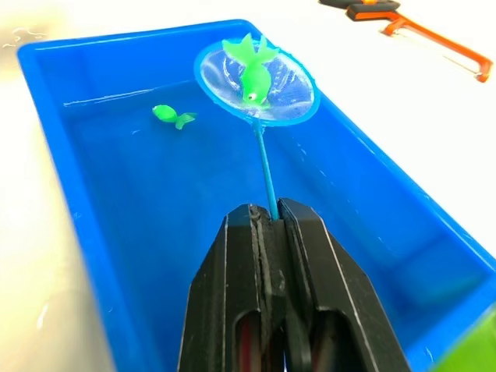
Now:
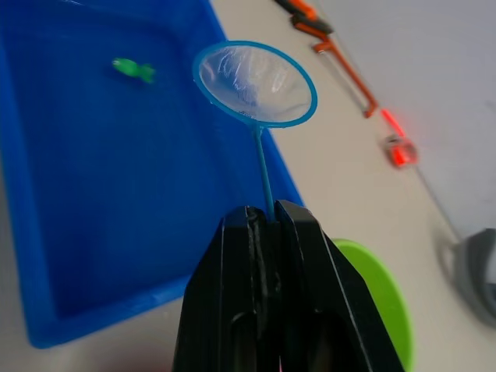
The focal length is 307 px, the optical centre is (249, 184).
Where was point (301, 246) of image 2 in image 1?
on the gripper
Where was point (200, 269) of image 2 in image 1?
on the gripper
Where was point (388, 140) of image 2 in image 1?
out of view
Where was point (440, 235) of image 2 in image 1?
out of view
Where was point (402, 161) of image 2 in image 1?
out of view
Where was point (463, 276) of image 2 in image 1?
out of view
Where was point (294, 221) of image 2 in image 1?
on the gripper
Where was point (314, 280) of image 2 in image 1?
on the gripper
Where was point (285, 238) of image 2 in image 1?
on the gripper
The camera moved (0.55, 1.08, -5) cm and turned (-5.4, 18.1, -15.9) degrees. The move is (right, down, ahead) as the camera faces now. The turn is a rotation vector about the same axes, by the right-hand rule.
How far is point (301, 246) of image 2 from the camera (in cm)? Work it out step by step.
Same point in image 1: it moves with the camera, so can't triangulate
Depth ~ 6.7 cm
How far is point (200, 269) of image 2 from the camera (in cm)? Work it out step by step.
Same point in image 1: it moves with the camera, so can't triangulate
Depth ~ 6.5 cm
